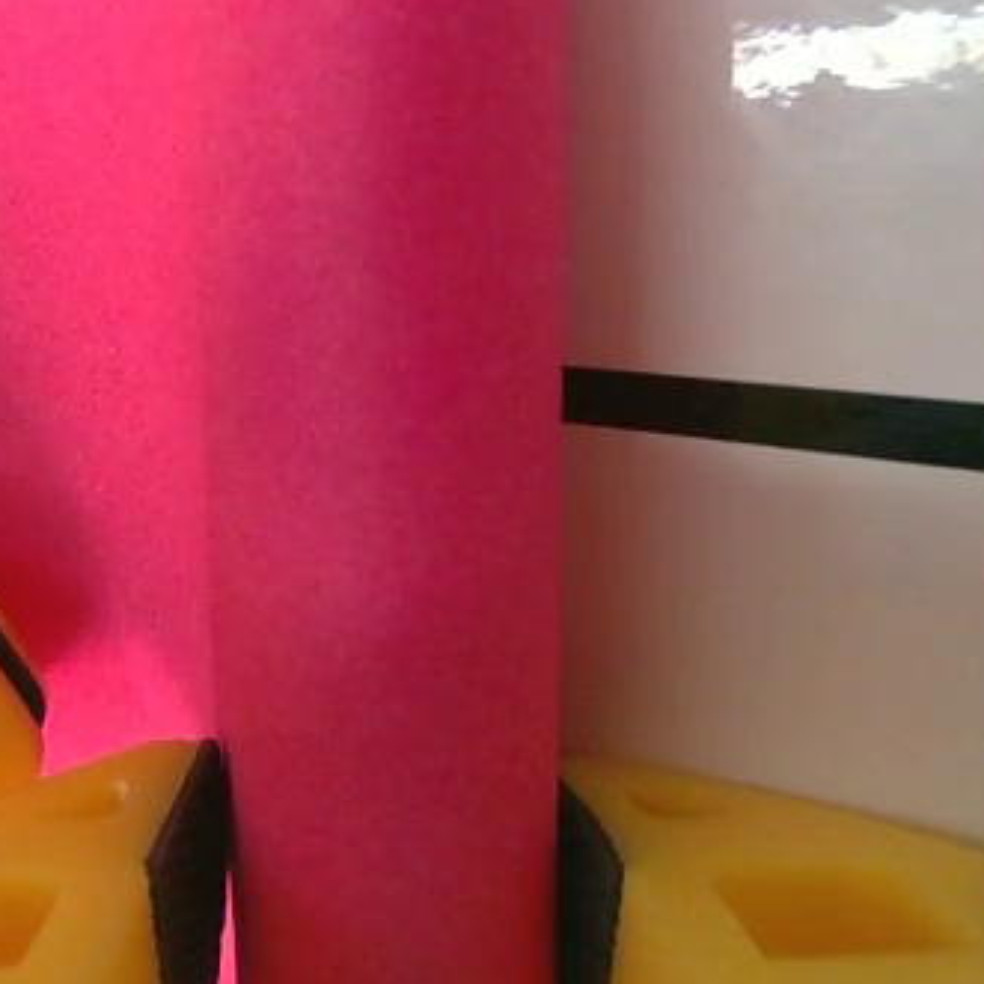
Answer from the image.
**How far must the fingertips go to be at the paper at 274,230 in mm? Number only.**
49

